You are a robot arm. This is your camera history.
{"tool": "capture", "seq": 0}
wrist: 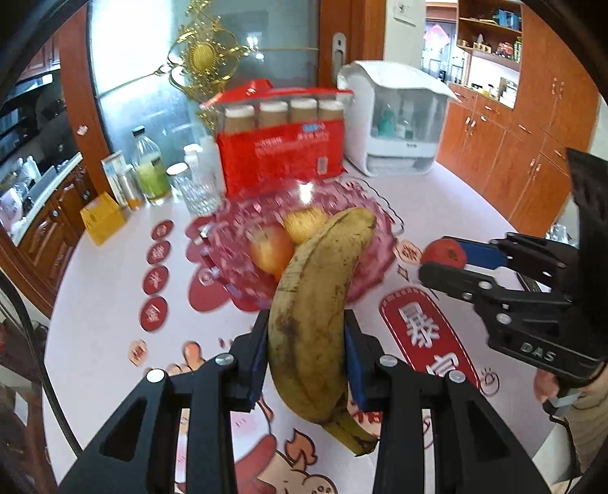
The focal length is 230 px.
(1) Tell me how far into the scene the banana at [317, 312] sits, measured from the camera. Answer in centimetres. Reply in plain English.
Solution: The banana at [317, 312] sits about 10.0cm away.
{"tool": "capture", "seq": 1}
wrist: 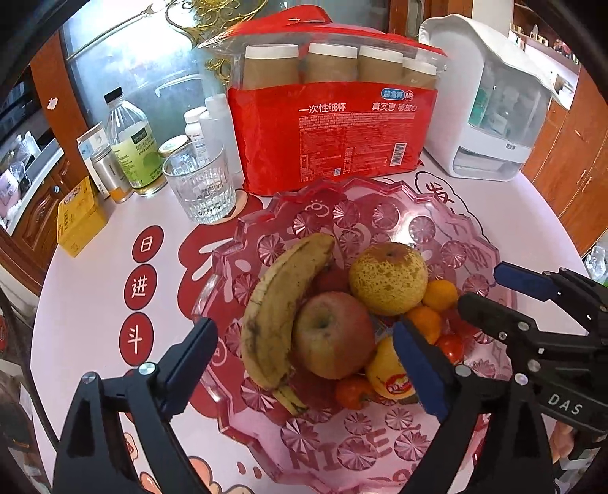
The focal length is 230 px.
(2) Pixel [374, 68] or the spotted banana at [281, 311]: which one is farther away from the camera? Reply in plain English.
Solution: Pixel [374, 68].
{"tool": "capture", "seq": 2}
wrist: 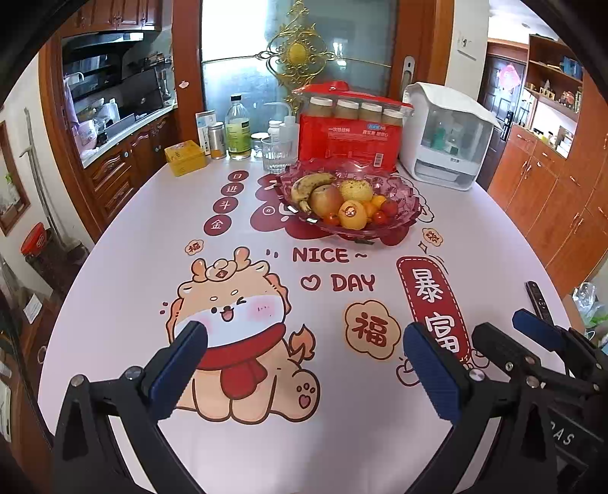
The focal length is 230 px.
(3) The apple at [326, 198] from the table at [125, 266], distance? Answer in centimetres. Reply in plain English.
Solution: Around 40.0cm.
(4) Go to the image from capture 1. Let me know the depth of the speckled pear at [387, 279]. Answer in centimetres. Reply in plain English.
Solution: About 17.4cm from the camera.
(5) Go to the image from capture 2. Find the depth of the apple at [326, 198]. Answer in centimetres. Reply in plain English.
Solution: Its depth is about 41.0cm.
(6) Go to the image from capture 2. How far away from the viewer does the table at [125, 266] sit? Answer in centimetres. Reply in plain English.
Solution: The depth is 34.8cm.
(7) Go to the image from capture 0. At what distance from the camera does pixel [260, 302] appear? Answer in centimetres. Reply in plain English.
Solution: Looks like 24.5cm.
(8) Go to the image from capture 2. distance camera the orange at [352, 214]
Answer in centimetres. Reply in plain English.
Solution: Close to 39.1cm.
